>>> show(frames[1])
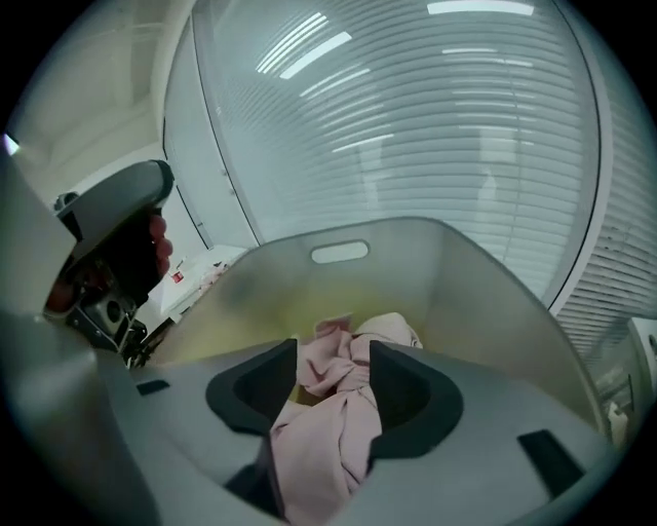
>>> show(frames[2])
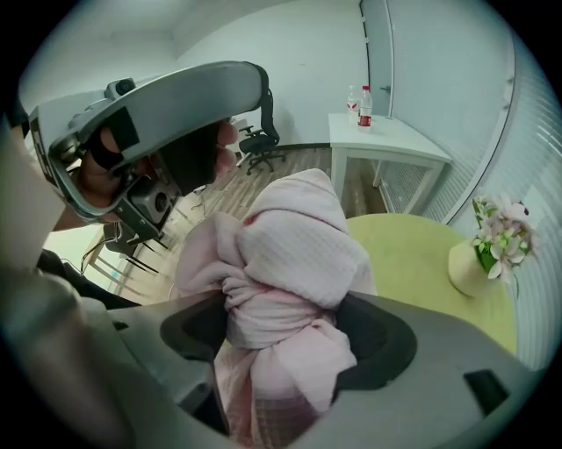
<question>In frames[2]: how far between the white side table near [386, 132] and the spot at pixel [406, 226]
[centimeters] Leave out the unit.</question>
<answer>60.3</answer>
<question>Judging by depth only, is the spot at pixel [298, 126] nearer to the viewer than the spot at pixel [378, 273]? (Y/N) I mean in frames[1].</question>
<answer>N</answer>
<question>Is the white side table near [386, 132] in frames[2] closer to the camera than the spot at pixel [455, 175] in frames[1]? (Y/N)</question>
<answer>N</answer>
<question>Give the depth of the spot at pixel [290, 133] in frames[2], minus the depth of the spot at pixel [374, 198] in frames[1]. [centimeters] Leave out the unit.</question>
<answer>175.6</answer>
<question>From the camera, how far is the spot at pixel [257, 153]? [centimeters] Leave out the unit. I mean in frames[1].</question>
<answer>44.7</answer>
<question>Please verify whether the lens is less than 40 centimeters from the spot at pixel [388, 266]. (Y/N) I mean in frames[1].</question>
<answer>Y</answer>
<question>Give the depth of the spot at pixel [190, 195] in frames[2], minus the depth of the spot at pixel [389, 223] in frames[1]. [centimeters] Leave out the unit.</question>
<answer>193.5</answer>
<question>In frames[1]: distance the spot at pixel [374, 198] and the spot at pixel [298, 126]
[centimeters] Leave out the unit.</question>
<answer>27.7</answer>
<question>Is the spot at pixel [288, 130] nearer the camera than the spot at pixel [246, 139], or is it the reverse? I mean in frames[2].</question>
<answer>spot at pixel [246, 139]</answer>
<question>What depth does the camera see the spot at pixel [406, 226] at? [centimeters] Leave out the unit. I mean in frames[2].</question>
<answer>24.4</answer>
